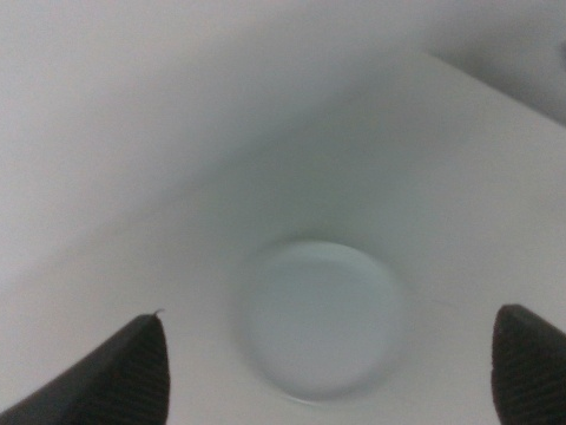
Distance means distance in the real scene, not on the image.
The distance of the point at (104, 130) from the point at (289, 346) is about 32cm.
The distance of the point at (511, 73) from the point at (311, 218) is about 52cm.
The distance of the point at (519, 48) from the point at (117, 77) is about 69cm.
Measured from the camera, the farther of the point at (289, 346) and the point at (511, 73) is the point at (511, 73).
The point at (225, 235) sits 71cm from the camera.
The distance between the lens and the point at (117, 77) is 59cm.
